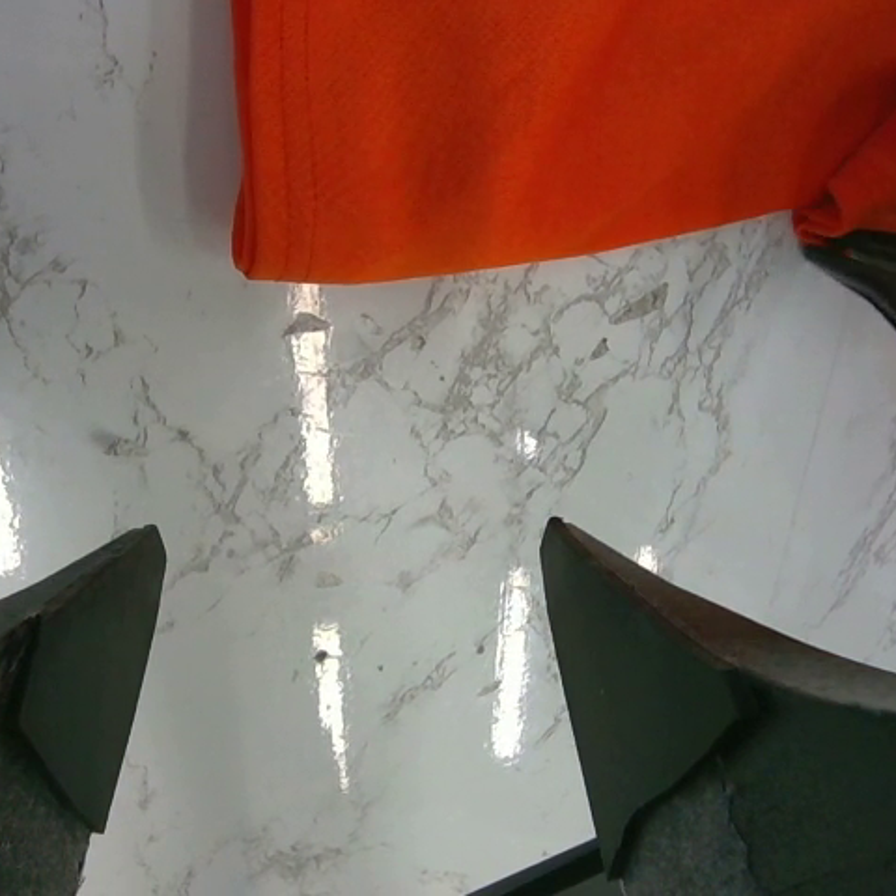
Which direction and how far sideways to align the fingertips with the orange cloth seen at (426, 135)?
About 1.9 cm right.
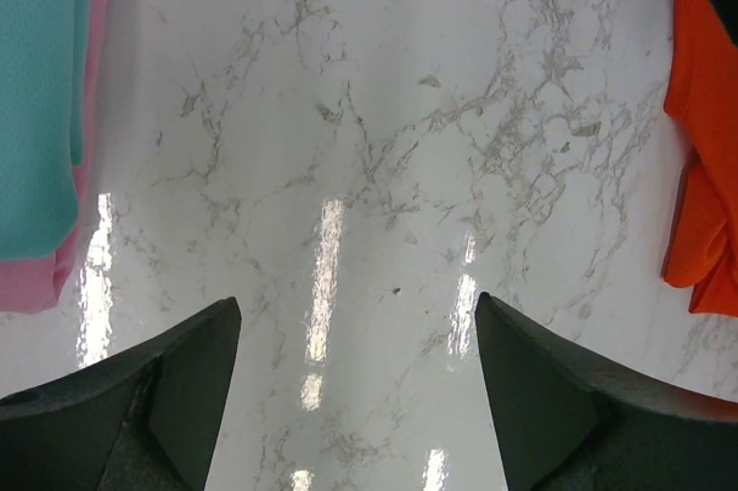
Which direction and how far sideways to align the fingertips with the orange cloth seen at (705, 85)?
About 24.7 cm right.
